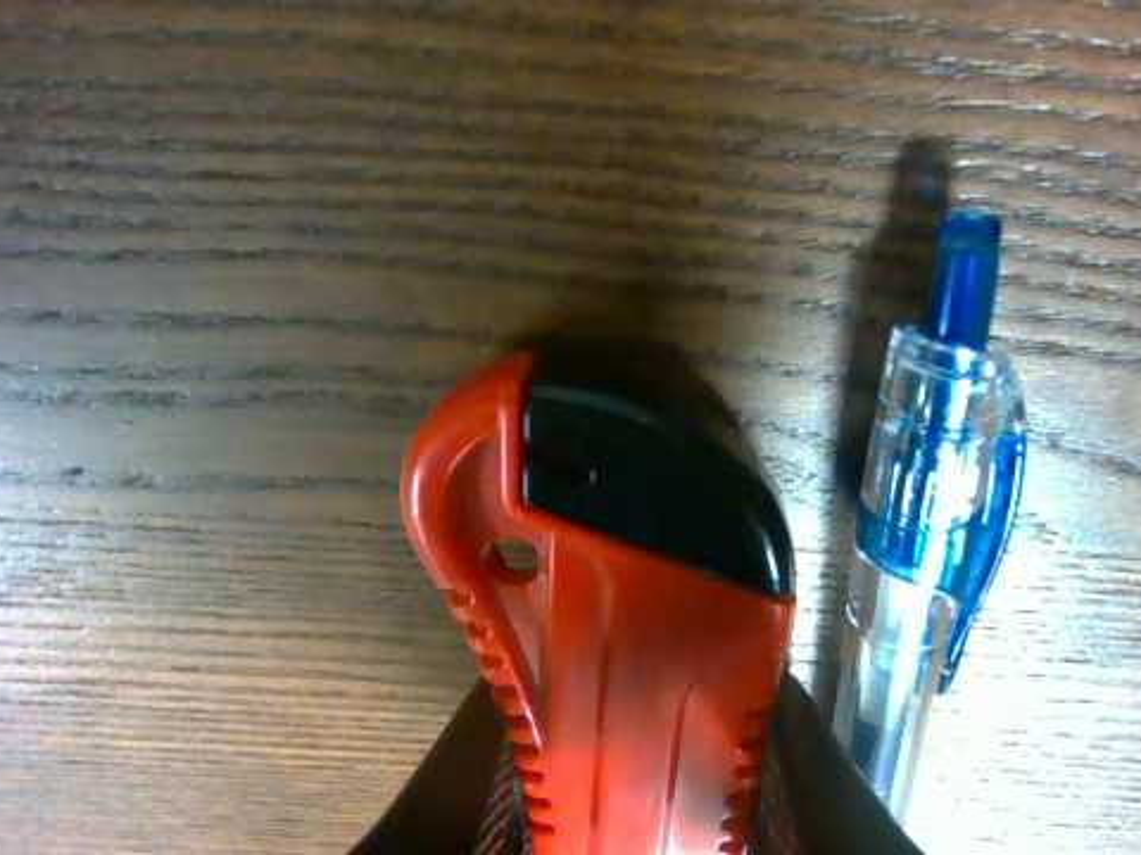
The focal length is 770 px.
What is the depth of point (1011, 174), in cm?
6.8
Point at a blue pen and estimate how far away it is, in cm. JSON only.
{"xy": [940, 495], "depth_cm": 7.2}
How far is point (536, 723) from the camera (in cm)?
7.3
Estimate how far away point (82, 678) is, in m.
0.10
